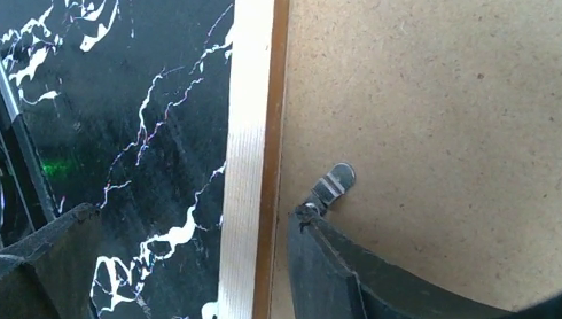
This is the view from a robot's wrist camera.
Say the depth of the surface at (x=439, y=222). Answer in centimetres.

The estimated depth of the surface at (x=439, y=222) from the camera is 13.2 centimeters.

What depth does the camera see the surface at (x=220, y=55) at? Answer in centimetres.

The distance from the camera to the surface at (x=220, y=55) is 18.4 centimeters.

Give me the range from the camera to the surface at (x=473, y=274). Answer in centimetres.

The distance between the lens and the surface at (x=473, y=274) is 12.8 centimeters.

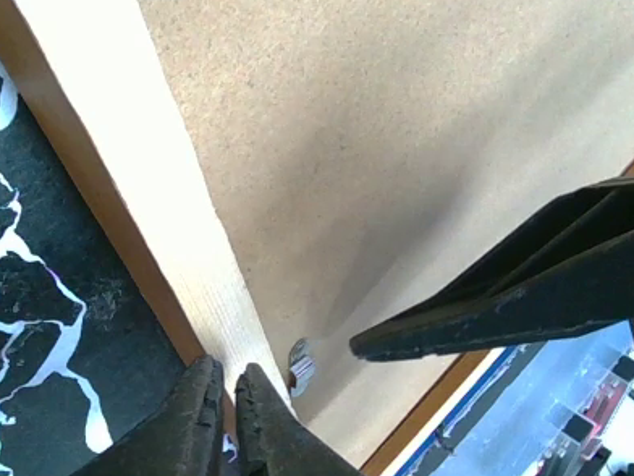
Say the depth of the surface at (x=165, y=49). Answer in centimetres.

The estimated depth of the surface at (x=165, y=49) from the camera is 11.2 centimeters.

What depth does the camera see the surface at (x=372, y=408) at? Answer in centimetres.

The distance from the camera to the surface at (x=372, y=408) is 26.7 centimeters.

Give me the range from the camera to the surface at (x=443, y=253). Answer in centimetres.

The distance between the lens and the surface at (x=443, y=253) is 24.1 centimeters.

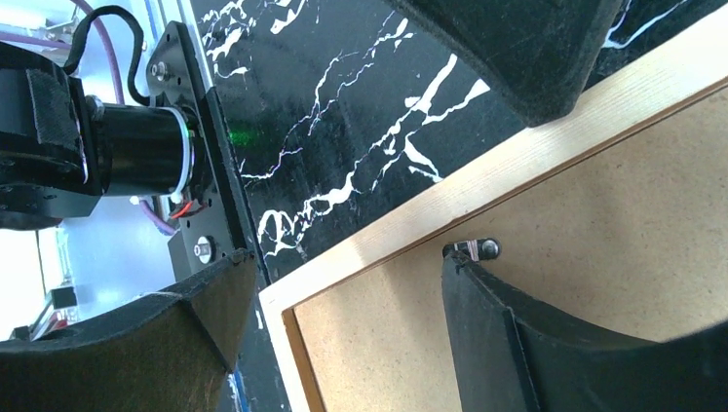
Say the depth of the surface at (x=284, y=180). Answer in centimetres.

The estimated depth of the surface at (x=284, y=180) from the camera is 24.1 centimeters.

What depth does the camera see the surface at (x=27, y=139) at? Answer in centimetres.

The distance from the camera to the surface at (x=27, y=139) is 21.0 centimeters.

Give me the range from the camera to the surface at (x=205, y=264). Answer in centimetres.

The distance between the lens and the surface at (x=205, y=264) is 30.4 centimeters.

